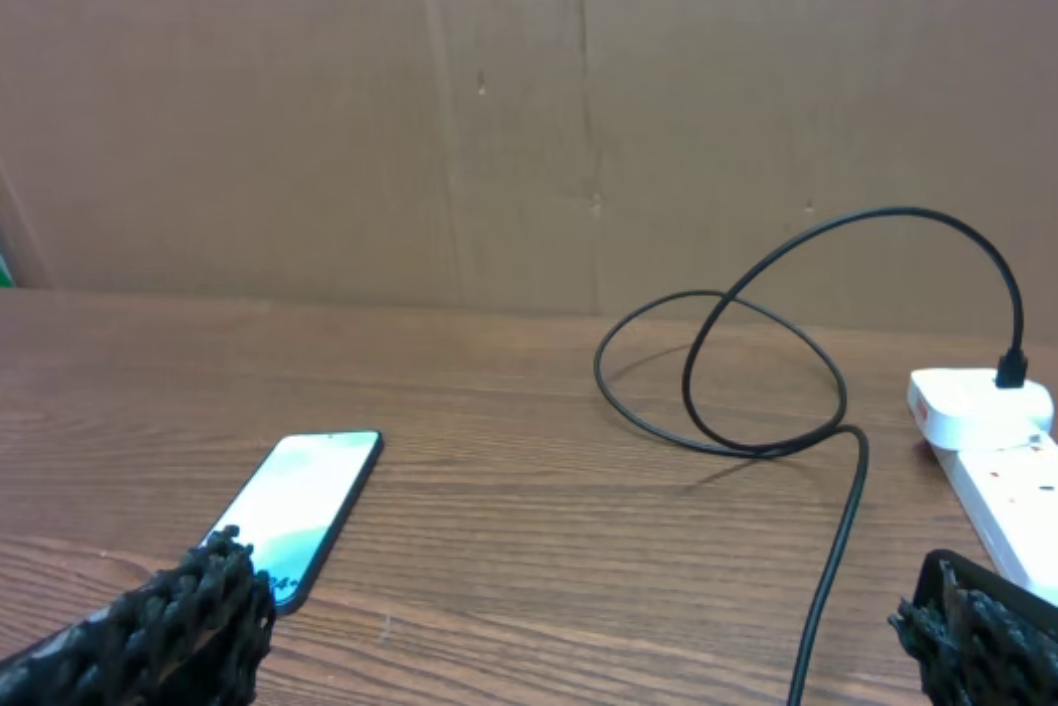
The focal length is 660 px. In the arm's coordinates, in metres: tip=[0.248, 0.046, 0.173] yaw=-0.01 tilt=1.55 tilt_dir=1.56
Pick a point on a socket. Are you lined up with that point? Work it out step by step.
Socket: pixel (1036, 509)
Where the gripper would land if lowered straight down: below the picture
Error right in the picture: about 0.215 m
Error up in the picture: about 0.190 m
Picture right, in the arm's axes = (cos(yaw), sin(yaw)) = (cos(-0.01), sin(-0.01)) = (1.000, -0.010)
Picture up, in the arm's axes = (-sin(yaw), cos(yaw)) = (0.010, 1.000)
Move = error right * picture right + error up * picture up = 0.215 * (1.000, -0.010) + 0.190 * (0.010, 1.000) = (0.217, 0.188) m
Target = tip + move = (0.248, 0.046) + (0.217, 0.188) = (0.465, 0.234) m
Distance to move = sqrt(0.217^2 + 0.188^2) = 0.287 m
Lined up (within 0.02 m)? 0.287 >= 0.02, so no
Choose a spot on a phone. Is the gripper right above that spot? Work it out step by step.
Phone: pixel (292, 509)
Where the gripper would land if lowered straight down: below the picture
Error right in the picture: about -0.193 m
Error up in the picture: about 0.235 m
Picture right, in the arm's axes = (cos(yaw), sin(yaw)) = (cos(-0.01), sin(-0.01)) = (1.000, -0.010)
Picture up, in the arm's axes = (-sin(yaw), cos(yaw)) = (0.010, 1.000)
Move = error right * picture right + error up * picture up = -0.193 * (1.000, -0.010) + 0.235 * (0.010, 1.000) = (-0.191, 0.237) m
Target = tip + move = (0.248, 0.046) + (-0.191, 0.237) = (0.057, 0.283) m
Distance to move = sqrt((-0.191)^2 + 0.237^2) = 0.304 m
Lined up (within 0.02 m)? 0.304 >= 0.02, so no
